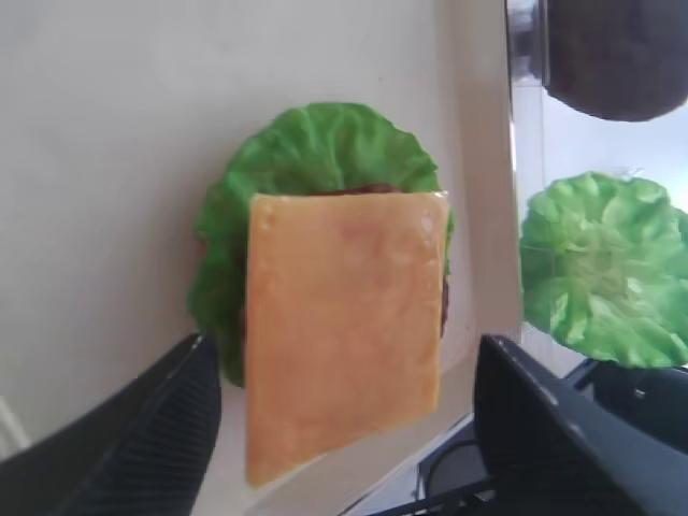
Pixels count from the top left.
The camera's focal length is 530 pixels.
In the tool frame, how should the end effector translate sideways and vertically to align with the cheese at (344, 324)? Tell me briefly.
You'd move 0.001 meters left and 0.022 meters down.
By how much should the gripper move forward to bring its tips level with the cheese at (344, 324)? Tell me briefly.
Around 0.050 meters forward.
